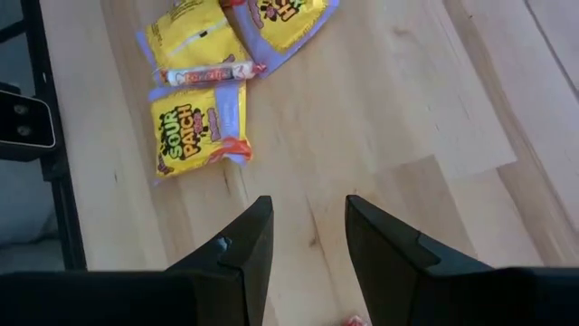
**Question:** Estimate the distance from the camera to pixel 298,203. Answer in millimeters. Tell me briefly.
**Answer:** Roughly 204 mm.

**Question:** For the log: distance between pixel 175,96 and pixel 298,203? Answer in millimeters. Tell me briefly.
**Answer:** About 117 mm apart.

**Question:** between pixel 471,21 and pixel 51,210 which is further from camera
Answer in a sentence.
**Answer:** It's pixel 51,210.

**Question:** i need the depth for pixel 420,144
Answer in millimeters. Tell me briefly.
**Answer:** Maybe 192 mm.

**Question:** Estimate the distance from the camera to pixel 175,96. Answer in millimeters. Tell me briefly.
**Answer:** 215 mm or so.

